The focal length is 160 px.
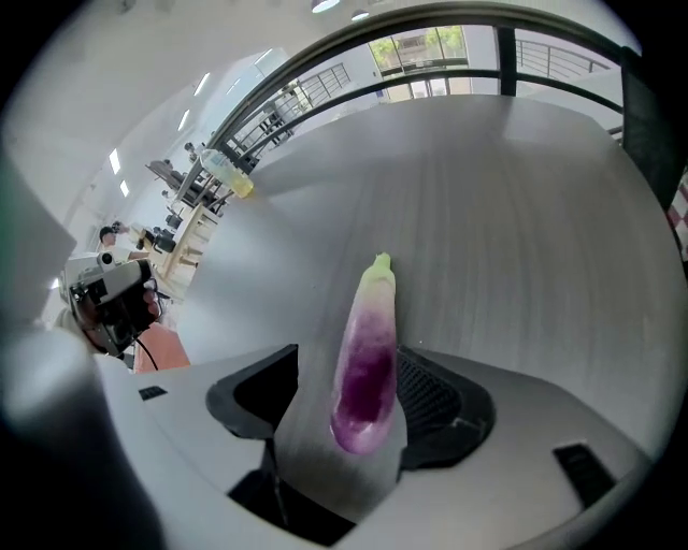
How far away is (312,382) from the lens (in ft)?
0.511

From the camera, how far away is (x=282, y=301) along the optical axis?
0.713 feet

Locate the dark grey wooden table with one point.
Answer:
[517, 214]

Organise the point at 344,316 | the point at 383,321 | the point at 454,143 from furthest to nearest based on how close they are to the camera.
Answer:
the point at 454,143 → the point at 344,316 → the point at 383,321

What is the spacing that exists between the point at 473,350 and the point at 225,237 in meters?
0.563

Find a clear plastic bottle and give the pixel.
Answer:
(228, 173)

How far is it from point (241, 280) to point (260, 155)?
10.561ft

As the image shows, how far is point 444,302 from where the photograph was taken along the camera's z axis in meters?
0.137

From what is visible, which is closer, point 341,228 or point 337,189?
point 341,228

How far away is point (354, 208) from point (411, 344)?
190 millimetres

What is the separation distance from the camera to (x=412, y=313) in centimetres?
14.6

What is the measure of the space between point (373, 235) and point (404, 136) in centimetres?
23.2

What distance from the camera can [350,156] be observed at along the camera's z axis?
293 mm

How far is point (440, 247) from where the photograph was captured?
15.7cm

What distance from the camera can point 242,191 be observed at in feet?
1.468

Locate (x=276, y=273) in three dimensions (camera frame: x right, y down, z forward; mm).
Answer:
(-109, 9, 244)

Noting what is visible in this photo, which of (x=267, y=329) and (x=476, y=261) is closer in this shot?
(x=476, y=261)

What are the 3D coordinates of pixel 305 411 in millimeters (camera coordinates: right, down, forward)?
(-45, 162, 144)

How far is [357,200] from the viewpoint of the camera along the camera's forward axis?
234mm
